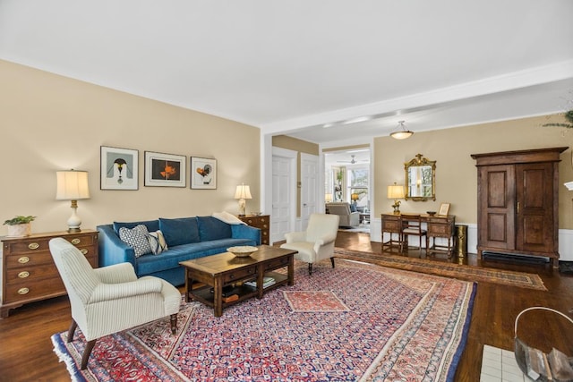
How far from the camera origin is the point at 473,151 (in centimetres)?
591

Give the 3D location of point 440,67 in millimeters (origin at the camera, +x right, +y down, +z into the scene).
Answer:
(1836, -1468, 3354)

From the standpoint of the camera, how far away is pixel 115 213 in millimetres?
4020

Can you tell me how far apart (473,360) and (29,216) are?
444cm

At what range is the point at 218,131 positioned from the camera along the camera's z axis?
17.7 feet

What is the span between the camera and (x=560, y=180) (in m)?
5.12

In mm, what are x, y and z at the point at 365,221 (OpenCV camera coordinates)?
(3265, 1254, 11625)

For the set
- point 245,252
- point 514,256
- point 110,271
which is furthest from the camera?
point 514,256

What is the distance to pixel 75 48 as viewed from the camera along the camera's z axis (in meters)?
3.00

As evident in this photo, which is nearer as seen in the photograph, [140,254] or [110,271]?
[110,271]

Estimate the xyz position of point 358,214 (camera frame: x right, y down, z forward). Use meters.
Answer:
(2.61, 0.84, 10.23)

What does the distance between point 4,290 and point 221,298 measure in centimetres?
215

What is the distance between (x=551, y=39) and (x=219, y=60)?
3.38 m

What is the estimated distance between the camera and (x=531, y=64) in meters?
3.27

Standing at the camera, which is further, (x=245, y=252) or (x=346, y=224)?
(x=346, y=224)

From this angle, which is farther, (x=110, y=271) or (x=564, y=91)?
(x=564, y=91)

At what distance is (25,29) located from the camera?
2.66 m

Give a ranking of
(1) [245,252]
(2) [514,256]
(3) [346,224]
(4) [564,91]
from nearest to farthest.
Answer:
1. (1) [245,252]
2. (4) [564,91]
3. (2) [514,256]
4. (3) [346,224]

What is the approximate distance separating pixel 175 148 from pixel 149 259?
2084mm

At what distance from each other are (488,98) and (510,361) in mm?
3365

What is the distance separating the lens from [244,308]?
3.01m

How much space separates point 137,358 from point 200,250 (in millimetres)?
1803

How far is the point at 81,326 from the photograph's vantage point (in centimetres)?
206
